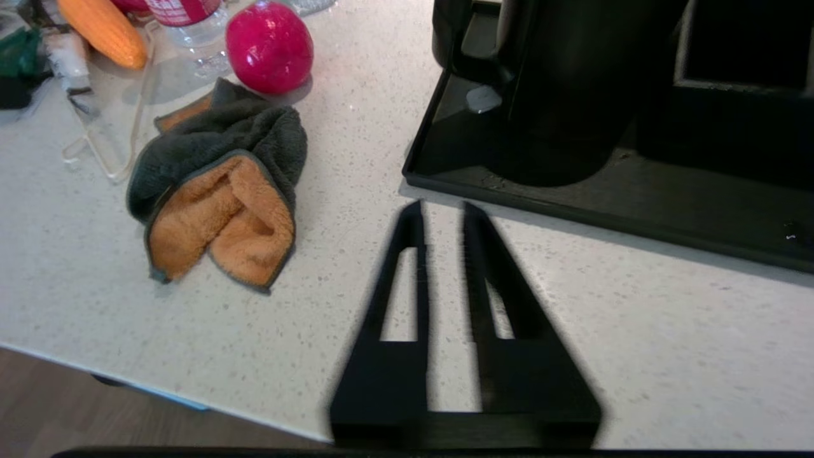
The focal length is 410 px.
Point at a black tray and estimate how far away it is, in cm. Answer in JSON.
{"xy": [727, 214], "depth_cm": 32.0}
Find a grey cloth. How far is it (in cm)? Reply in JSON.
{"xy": [247, 124], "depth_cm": 36.0}
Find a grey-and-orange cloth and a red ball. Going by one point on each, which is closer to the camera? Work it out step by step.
Grey-and-orange cloth: pixel (219, 167), depth ≈ 32.4 cm
Red ball: pixel (269, 45), depth ≈ 35.9 cm
Depths: 32.4 < 35.9
Answer: grey-and-orange cloth
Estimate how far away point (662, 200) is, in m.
0.33
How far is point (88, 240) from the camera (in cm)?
33.6
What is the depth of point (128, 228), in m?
0.34
